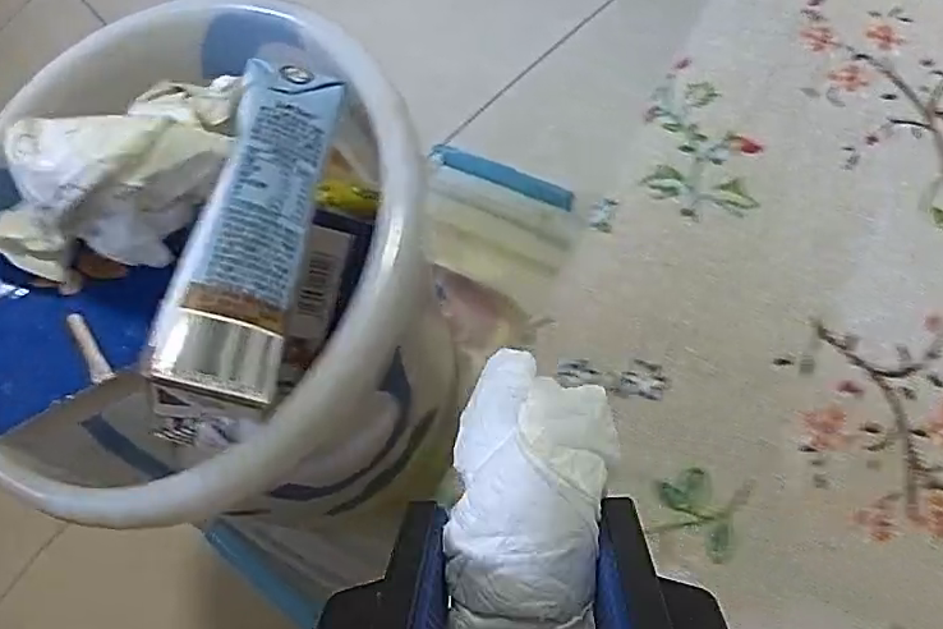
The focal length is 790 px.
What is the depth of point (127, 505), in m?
0.194
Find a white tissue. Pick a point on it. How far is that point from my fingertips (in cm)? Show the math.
Where the fingertips would meet: at (529, 540), depth ≈ 12.9 cm
White tissue: at (533, 454), depth ≈ 11.4 cm
Ahead = object depth - fingertip depth = 11.4 - 12.9 = -1.5 cm
Right of the fingertips ≈ 0.0 cm
Down from the fingertips ≈ -1.7 cm
Straight-line distance = √(ahead² + right² + down²) = √((-1.5)² + 0.0² + (-1.7)²) = 2.3 cm
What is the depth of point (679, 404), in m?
0.173
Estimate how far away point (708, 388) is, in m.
0.173
